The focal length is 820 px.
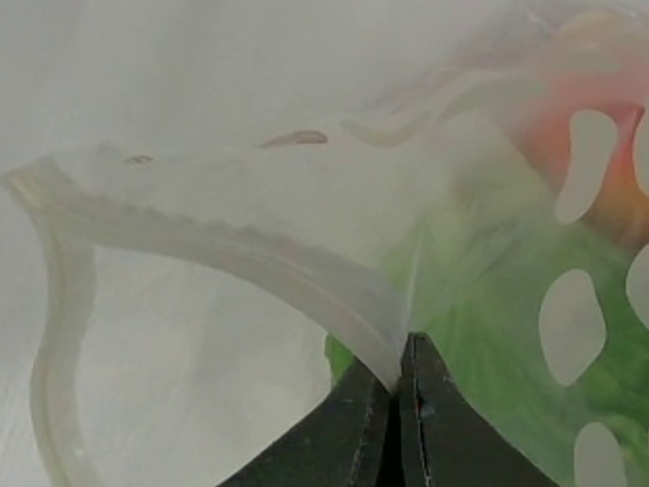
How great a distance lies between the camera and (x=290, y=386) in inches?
13.79

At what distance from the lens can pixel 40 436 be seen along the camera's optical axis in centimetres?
36.4

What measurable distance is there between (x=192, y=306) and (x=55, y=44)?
0.441 feet

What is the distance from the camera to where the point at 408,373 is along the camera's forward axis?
12.3 centimetres

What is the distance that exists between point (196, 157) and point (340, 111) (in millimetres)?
65

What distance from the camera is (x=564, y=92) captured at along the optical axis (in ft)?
1.112

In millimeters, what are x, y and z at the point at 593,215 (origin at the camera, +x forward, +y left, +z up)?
(313, -107, 11)

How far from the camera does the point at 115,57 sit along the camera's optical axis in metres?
0.375

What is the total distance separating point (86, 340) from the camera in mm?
365

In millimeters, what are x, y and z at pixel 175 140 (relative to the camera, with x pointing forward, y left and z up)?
(367, 64, 45)

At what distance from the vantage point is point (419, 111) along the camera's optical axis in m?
0.345

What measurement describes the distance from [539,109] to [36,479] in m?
0.266

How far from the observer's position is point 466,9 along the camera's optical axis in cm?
35.3

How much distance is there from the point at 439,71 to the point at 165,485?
0.698 ft

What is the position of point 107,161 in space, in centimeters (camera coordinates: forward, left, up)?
(36.6, 9.3, 3.6)

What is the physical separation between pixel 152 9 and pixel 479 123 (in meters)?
0.156

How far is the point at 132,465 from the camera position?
0.358 m

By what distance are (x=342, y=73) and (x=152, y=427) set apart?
17.3 centimetres
